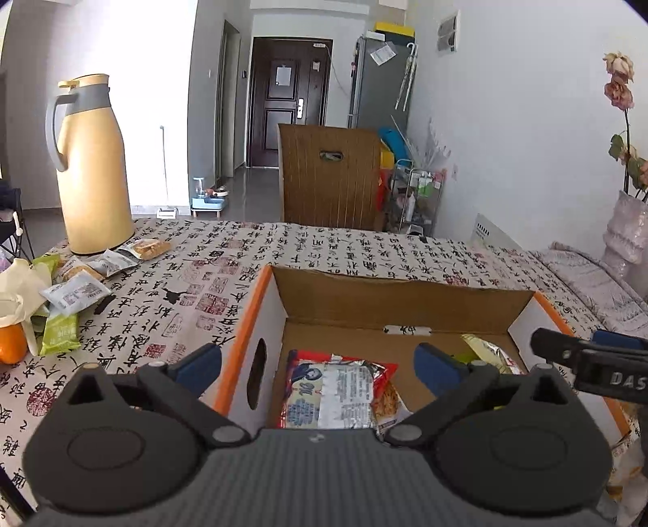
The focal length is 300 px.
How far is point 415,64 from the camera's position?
2262mm

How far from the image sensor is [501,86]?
3.569 feet

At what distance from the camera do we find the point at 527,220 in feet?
3.302

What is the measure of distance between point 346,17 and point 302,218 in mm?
4105

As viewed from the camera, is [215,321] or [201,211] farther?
[201,211]

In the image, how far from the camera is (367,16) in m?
3.097

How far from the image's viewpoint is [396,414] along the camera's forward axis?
218mm

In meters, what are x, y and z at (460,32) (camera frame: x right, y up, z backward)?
(0.929, 1.562, -1.354)

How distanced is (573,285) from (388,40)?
2825 millimetres

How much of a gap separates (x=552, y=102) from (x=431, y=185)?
1012mm

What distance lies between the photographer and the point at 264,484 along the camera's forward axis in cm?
4.4

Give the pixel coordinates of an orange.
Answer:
(12, 349)

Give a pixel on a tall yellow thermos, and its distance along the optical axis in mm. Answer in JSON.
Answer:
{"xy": [93, 166], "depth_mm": 360}

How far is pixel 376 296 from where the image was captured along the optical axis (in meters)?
0.311

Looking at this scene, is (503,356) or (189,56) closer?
(503,356)

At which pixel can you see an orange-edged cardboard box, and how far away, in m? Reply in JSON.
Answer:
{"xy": [405, 298], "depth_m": 0.311}

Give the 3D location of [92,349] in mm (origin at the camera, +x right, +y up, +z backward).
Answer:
(-240, -83, -249)

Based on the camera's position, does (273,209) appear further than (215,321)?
Yes

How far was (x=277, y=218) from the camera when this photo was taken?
261.2 cm

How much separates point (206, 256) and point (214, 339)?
0.189m
